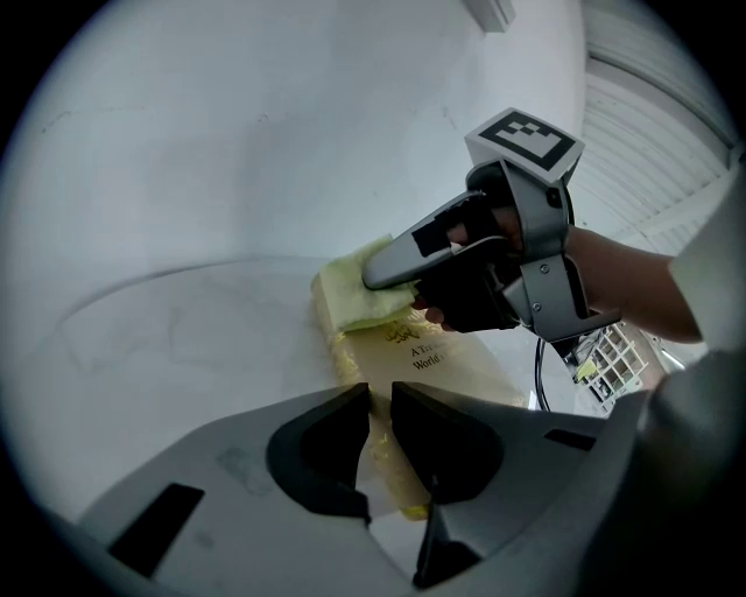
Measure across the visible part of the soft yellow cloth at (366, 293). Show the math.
Actual size: about 6.7 cm
Opposite edges: (349, 254), (380, 323)
Size in the image = sqrt((380 - 349)^2 + (323 - 254)^2) = 76 px
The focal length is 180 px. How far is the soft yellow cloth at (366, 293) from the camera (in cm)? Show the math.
Distance from the camera = focal length * actual size / size in the image = 180 * 6.7 / 76 = 15.9 cm
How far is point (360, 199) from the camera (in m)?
0.255
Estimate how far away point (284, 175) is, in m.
0.170
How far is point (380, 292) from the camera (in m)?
0.146
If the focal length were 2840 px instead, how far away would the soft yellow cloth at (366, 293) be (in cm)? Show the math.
Distance from the camera = focal length * actual size / size in the image = 2840 * 6.7 / 76 = 250.4 cm
